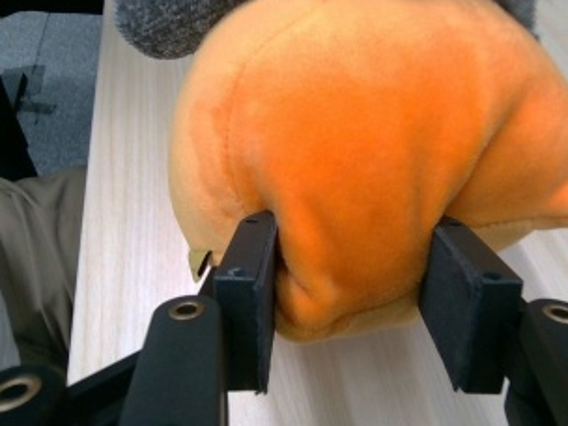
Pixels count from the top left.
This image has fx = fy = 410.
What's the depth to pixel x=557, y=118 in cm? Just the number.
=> 8.0
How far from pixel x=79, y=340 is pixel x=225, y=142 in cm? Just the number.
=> 12.9
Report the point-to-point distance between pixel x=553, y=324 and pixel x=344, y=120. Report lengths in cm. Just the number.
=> 5.0
